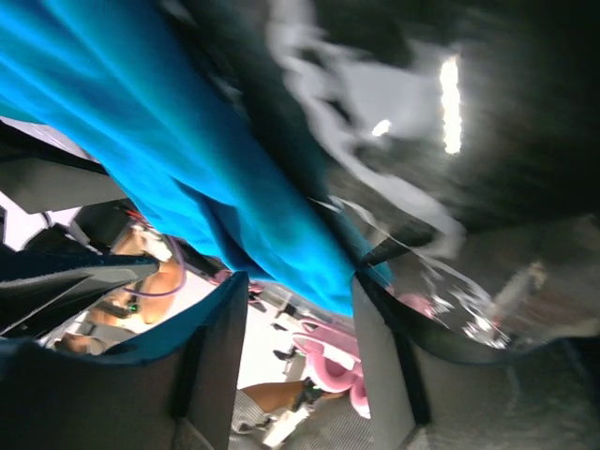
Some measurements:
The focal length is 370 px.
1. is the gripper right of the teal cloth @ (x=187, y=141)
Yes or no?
yes
